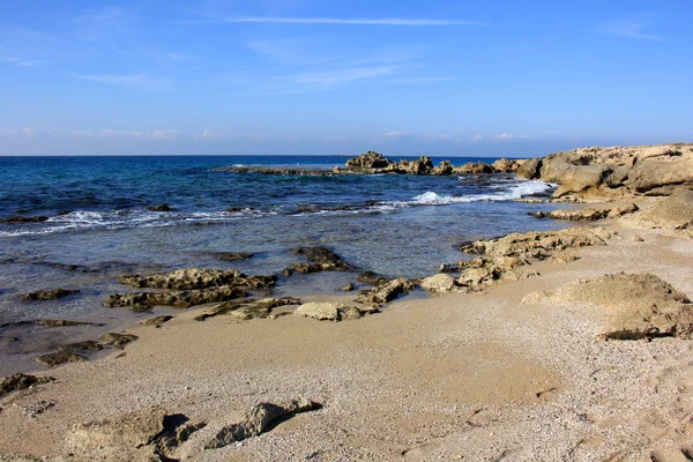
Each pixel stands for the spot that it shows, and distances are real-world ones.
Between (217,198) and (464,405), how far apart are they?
23759 millimetres

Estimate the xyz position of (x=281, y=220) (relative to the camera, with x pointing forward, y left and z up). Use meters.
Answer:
(18.78, 2.39, 0.40)

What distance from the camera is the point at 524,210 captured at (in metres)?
21.8

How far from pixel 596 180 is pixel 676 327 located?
20.6 metres

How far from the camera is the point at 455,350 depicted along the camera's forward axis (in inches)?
243

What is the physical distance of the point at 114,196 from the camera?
25.7m

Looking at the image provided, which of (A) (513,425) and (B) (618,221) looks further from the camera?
(B) (618,221)

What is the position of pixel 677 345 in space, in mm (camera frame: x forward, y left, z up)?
(5836, -3767, -1308)

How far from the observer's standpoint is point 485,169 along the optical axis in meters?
53.9

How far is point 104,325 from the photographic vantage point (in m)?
7.52

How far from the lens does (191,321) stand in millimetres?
7539

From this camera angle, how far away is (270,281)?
32.2ft

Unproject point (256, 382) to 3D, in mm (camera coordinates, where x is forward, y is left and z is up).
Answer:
(5395, 942, -1598)

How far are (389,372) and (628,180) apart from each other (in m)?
21.7

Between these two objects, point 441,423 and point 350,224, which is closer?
point 441,423

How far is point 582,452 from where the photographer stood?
12.9 feet

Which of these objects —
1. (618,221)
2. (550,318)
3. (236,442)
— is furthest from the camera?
(618,221)

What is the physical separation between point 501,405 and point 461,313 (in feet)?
9.24

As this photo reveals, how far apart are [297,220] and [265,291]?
9.62 metres

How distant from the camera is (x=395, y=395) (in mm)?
5047

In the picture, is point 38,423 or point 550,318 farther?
point 550,318

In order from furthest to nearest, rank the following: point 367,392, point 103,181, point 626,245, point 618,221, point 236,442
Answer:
1. point 103,181
2. point 618,221
3. point 626,245
4. point 367,392
5. point 236,442

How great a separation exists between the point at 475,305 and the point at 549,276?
2.28 metres
